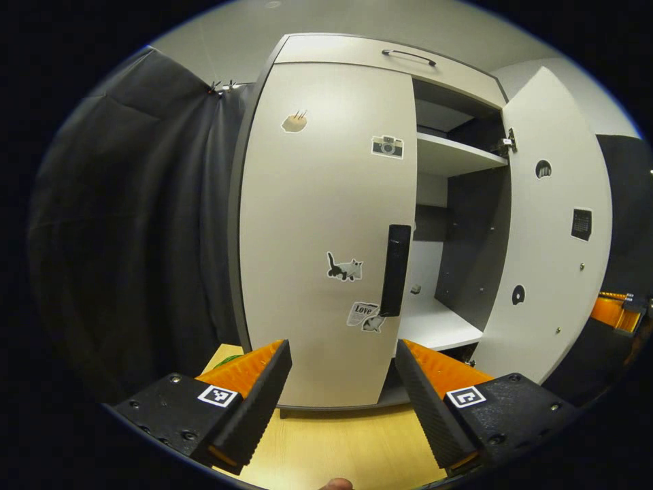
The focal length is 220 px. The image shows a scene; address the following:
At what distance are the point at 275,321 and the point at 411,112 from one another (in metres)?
0.433

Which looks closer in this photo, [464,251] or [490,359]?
[490,359]

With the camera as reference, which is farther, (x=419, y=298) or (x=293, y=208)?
(x=419, y=298)

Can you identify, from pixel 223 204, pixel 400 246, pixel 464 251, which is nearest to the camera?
pixel 400 246

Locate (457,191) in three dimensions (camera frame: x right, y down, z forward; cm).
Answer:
(37.8, -18.0, 53.4)

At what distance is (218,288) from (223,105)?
3.398ft

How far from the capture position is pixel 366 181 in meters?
0.283

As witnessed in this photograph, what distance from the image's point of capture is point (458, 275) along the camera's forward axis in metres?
0.521

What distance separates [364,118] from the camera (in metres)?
0.270

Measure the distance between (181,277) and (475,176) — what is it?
3.567 ft

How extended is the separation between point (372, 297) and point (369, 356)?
5.55 inches

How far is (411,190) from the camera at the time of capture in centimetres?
28.6

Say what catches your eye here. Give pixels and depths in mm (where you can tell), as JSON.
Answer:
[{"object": "black vertical handle", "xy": [395, 269], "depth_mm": 266}, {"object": "shelves", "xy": [455, 160], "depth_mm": 392}, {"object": "wooden table", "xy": [345, 449]}, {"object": "light grey shoe cabinet", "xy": [345, 62]}]

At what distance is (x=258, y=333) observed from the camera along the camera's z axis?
315 mm

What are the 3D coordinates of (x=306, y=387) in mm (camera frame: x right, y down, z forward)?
(-48, 324, 349)

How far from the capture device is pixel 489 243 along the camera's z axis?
1.324 feet

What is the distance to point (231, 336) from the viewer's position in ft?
3.124

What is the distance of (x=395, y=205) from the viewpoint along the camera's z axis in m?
0.288
